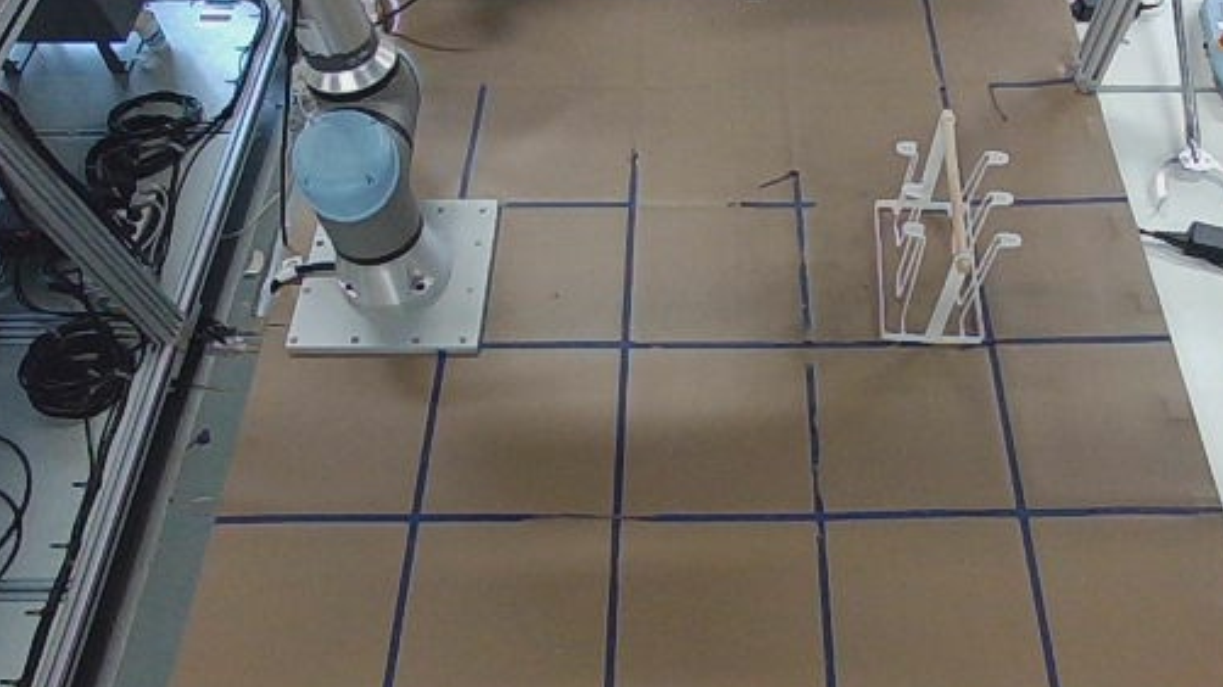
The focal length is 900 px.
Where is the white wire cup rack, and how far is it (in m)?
(931, 264), 1.234 m
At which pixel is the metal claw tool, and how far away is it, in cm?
(1192, 159), 140.9 cm
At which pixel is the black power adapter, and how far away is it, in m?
(1212, 239), 1.336 m
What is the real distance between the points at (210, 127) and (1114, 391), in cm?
222.5
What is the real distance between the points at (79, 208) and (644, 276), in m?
1.177
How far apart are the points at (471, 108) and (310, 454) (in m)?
0.604
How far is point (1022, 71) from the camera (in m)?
1.431
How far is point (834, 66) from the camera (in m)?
1.445
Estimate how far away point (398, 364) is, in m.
1.171
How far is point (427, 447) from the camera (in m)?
1.114
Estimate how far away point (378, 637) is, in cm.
99.7
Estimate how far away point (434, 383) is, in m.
1.155
